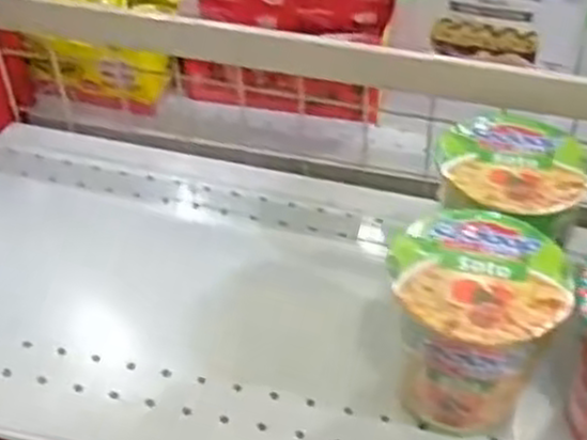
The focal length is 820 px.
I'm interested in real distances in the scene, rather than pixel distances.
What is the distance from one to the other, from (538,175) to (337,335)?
178mm

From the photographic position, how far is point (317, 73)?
757mm

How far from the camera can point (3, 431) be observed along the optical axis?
54.9cm

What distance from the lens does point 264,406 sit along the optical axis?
538 millimetres

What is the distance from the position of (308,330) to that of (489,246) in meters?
0.15

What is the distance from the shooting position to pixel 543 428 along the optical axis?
0.51 meters

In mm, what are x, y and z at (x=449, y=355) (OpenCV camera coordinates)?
(89, 77, 459)

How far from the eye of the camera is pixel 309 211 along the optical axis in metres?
0.68

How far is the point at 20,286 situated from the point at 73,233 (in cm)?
6.1

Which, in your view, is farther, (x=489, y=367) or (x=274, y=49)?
(x=274, y=49)

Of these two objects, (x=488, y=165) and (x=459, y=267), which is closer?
(x=459, y=267)

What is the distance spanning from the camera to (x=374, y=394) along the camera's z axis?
0.54m

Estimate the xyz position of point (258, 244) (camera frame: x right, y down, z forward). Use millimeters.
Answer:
(-26, 19, 641)

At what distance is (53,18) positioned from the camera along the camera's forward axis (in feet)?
2.44

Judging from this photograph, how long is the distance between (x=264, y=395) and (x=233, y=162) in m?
0.25

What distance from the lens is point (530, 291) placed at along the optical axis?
457 mm

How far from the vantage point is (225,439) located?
52.0cm

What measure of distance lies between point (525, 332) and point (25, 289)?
0.36 metres

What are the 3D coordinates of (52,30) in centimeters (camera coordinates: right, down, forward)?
(-20.7, -16.5, 74.7)

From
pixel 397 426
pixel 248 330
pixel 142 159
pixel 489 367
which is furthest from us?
pixel 142 159

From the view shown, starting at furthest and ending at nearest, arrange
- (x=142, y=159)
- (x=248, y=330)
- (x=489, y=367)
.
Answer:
(x=142, y=159) > (x=248, y=330) > (x=489, y=367)

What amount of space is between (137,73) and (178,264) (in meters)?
0.21

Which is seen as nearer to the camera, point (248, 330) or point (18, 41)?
point (248, 330)
